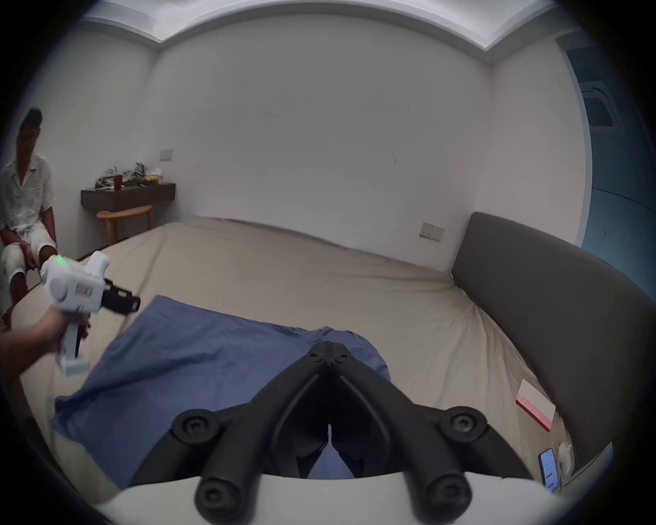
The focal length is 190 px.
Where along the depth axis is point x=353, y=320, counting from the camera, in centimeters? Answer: 58.6 centimeters
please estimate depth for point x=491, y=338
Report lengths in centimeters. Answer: 58.9 centimeters
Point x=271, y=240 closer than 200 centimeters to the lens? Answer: Yes
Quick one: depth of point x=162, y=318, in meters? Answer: 0.379 meters
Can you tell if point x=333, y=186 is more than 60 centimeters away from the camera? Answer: Yes
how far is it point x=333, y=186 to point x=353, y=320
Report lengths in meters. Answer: 0.883 meters
